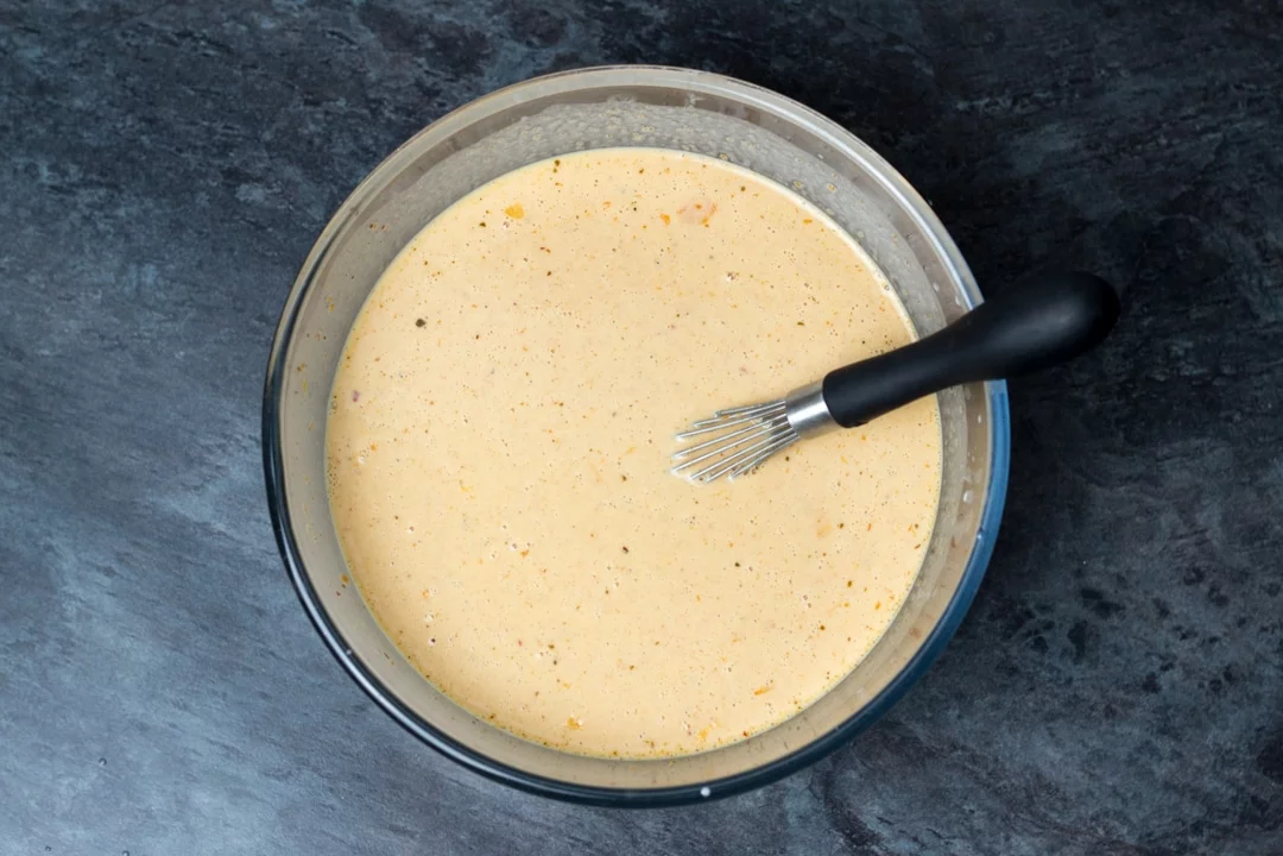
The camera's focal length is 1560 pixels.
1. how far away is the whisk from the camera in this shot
48.3 cm
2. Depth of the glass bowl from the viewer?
54.2 cm
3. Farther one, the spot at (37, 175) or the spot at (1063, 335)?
The spot at (37, 175)
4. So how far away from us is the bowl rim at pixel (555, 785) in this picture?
50.6 cm
